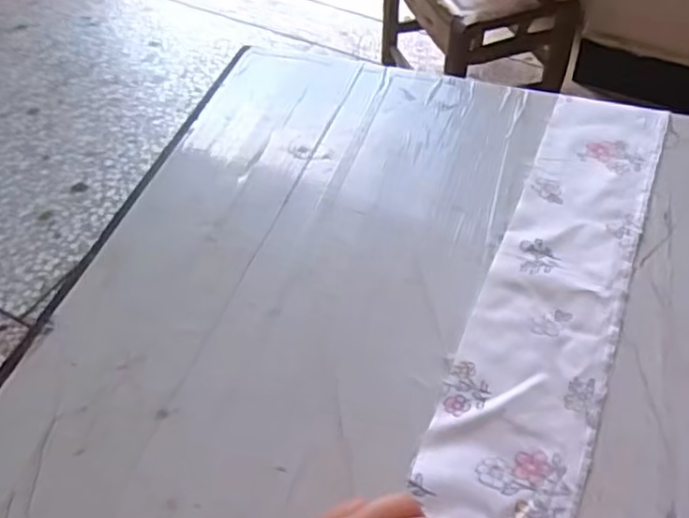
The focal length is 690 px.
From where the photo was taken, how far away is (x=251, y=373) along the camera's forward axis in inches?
17.01

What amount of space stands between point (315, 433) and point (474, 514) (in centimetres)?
10.2

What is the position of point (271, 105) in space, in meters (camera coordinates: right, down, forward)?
(-0.061, -0.133, 0.600)

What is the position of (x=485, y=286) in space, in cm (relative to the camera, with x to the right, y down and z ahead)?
(9.7, 1.9, 46.2)

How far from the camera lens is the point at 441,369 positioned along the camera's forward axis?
0.42 m

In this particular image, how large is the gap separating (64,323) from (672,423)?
0.39m

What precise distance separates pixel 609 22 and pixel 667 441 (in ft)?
4.38

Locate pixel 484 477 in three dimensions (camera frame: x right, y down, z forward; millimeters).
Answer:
(78, 121, 376)

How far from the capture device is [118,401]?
0.42 m

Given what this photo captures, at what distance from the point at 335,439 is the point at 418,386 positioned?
0.06m

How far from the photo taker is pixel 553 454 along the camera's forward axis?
1.260ft

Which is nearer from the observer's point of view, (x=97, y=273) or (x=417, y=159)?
(x=97, y=273)

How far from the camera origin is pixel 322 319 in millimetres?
454

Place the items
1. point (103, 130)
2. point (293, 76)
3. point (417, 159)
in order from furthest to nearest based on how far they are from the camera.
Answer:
point (103, 130)
point (293, 76)
point (417, 159)

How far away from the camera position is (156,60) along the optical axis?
5.759ft

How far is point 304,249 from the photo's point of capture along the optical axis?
1.625 feet

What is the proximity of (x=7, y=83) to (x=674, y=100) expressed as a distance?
62.38 inches

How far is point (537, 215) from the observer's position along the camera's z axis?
500 mm

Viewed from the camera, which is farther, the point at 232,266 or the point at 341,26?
the point at 341,26

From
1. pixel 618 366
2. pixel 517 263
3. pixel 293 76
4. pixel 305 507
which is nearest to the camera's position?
pixel 305 507

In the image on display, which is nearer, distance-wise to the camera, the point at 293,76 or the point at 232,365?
the point at 232,365

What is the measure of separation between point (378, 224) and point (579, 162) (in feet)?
0.57

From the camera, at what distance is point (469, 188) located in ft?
1.71
